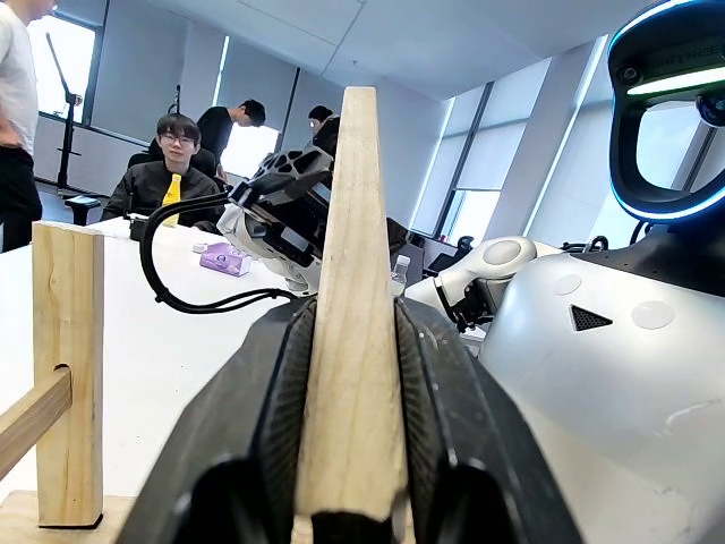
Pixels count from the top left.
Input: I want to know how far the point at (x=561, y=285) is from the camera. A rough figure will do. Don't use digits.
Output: two hundred sixty-two millimetres
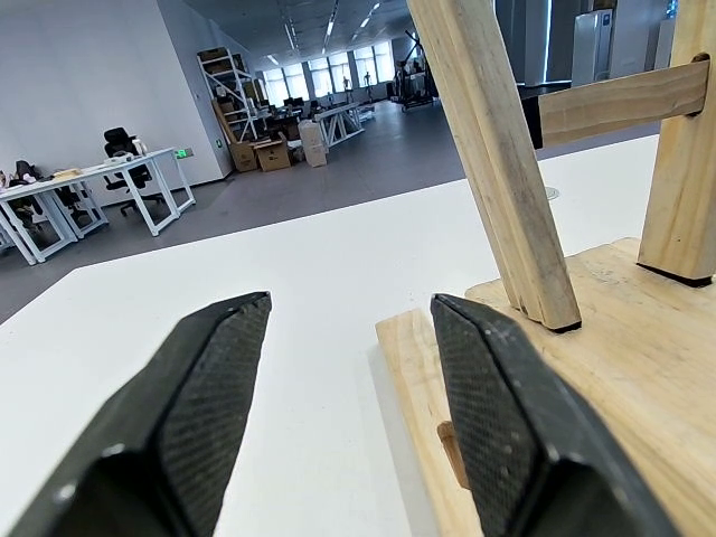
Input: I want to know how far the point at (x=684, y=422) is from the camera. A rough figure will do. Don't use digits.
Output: one hundred thirty-five millimetres
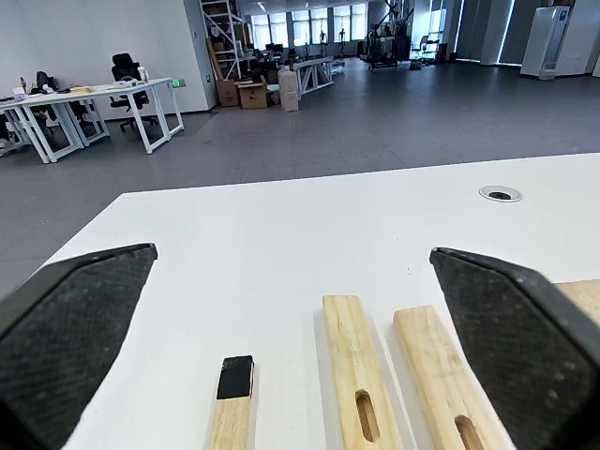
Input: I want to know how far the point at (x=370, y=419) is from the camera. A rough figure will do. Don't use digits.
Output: one hundred ninety-five millimetres
